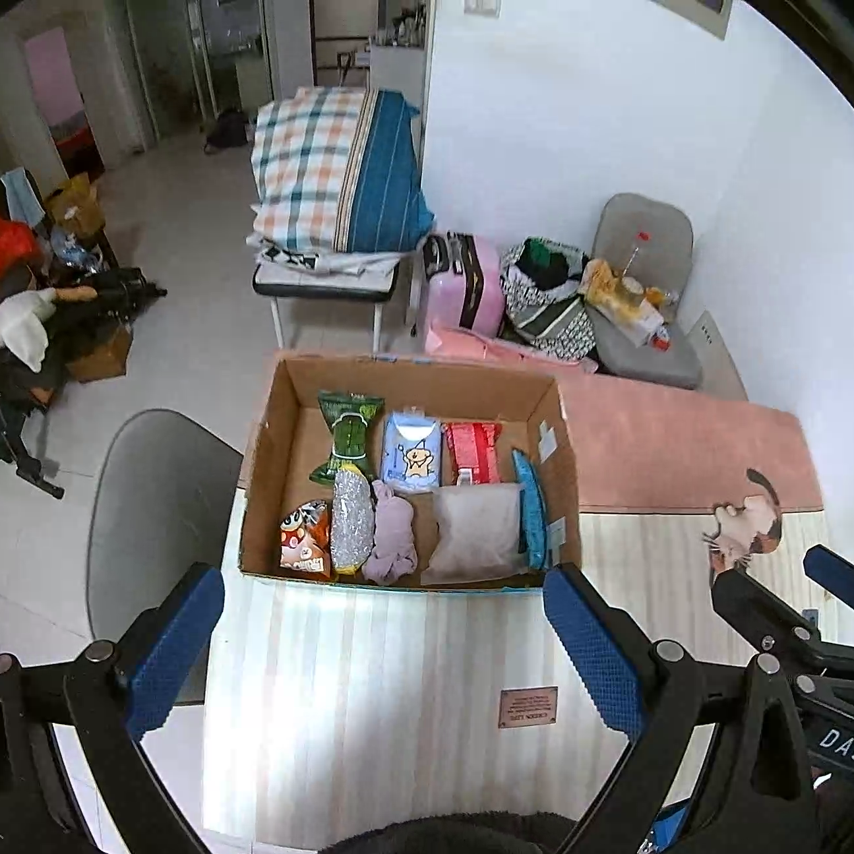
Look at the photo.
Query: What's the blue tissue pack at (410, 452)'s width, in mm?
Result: ~72mm
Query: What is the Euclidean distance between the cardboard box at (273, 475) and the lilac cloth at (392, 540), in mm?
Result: ~154mm
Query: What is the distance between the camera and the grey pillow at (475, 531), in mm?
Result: ~417mm
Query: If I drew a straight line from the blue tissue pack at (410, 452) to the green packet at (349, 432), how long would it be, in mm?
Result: ~78mm
